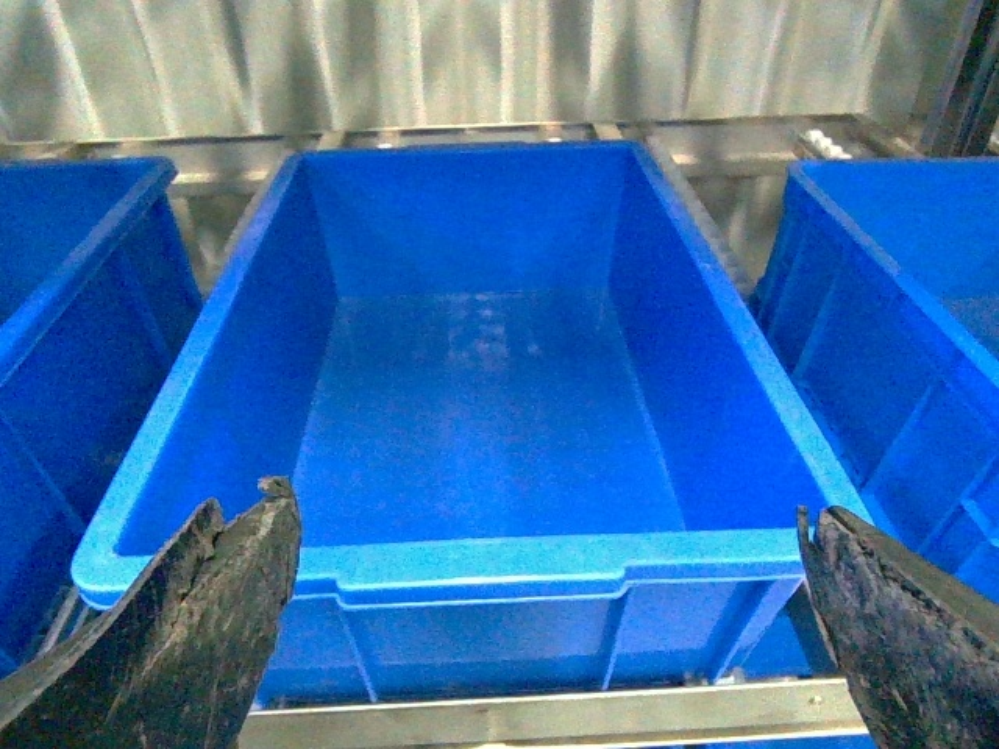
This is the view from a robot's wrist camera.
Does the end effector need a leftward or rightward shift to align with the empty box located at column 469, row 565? Left, as far as I can tell.
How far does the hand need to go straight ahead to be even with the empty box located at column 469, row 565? About 4 in along the axis.
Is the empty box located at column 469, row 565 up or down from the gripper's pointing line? The gripper should go down.
